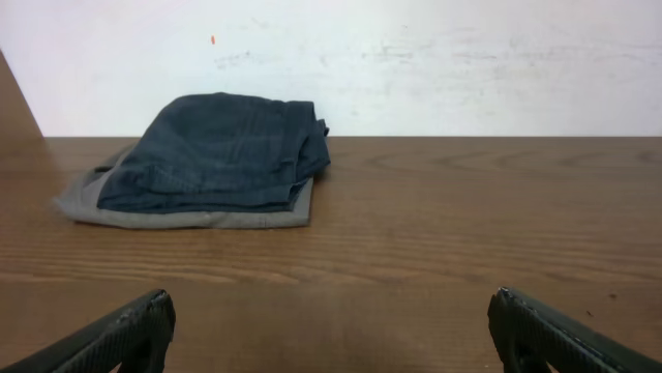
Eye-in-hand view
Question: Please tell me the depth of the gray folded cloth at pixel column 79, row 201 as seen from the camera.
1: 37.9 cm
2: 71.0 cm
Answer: 1: 37.9 cm

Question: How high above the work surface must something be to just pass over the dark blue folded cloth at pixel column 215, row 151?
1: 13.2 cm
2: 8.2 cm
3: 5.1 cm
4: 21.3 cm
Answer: 2: 8.2 cm

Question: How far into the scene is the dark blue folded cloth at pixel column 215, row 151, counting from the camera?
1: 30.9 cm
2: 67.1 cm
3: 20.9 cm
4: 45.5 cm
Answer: 4: 45.5 cm

